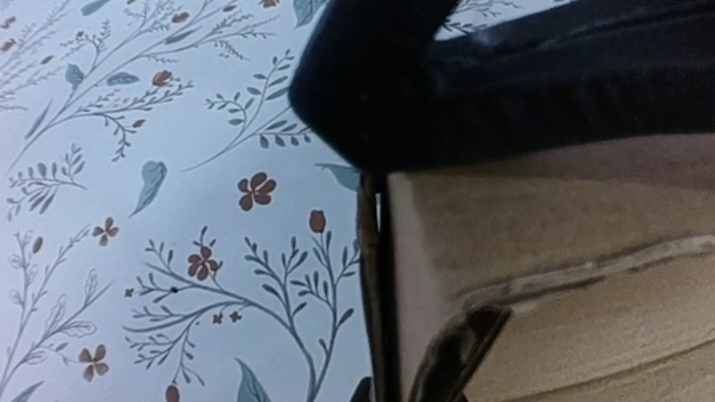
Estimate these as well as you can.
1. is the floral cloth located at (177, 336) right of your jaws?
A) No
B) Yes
A
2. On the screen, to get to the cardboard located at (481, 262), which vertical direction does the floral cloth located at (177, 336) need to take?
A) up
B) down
A
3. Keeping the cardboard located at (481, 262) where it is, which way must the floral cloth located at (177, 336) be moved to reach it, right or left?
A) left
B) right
B
